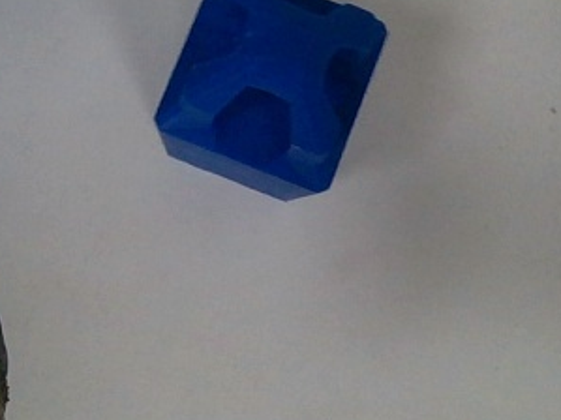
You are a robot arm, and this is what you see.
(1) Estimate depth: the surface at (68, 105).
Solution: The z-distance from the camera to the surface at (68, 105) is 24.1 cm.
(2) Estimate depth: the surface at (327, 362).
Solution: The z-distance from the camera to the surface at (327, 362) is 25.0 cm.
(3) Estimate depth: the surface at (331, 417).
Solution: The z-distance from the camera to the surface at (331, 417) is 24.9 cm.
(4) Estimate depth: the surface at (282, 89).
Solution: The z-distance from the camera to the surface at (282, 89) is 15.5 cm.
(5) Estimate depth: the surface at (406, 126).
Solution: The z-distance from the camera to the surface at (406, 126) is 25.6 cm.
(6) Estimate depth: the surface at (130, 375).
Solution: The z-distance from the camera to the surface at (130, 375) is 24.2 cm.
(7) Guess how far the surface at (252, 220) is from the lens.
Solution: Measured from the camera, the surface at (252, 220) is 24.8 cm away.
